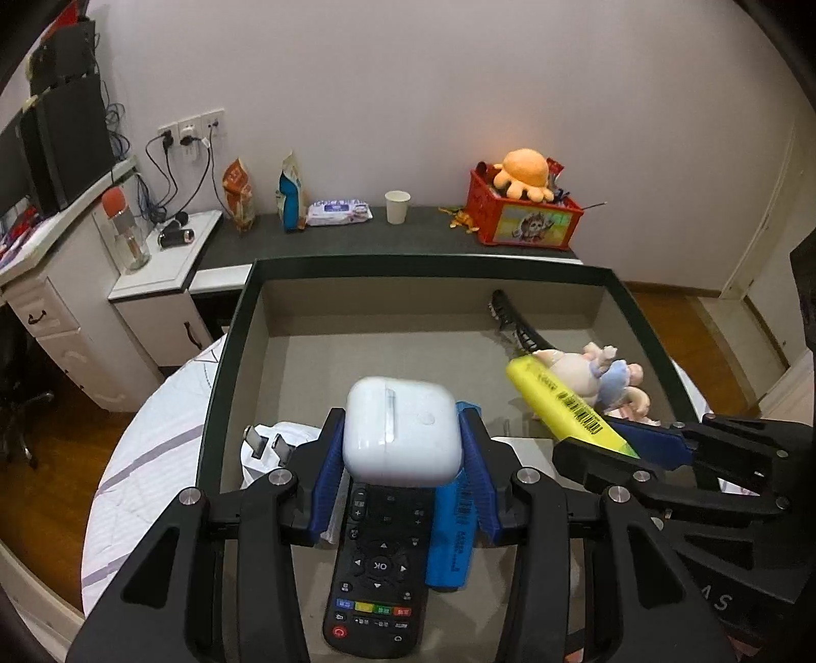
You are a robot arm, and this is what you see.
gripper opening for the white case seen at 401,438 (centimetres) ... 3.9
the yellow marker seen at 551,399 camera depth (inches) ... 5.2
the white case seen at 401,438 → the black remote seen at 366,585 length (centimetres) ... 8.5
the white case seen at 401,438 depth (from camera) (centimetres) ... 9.6
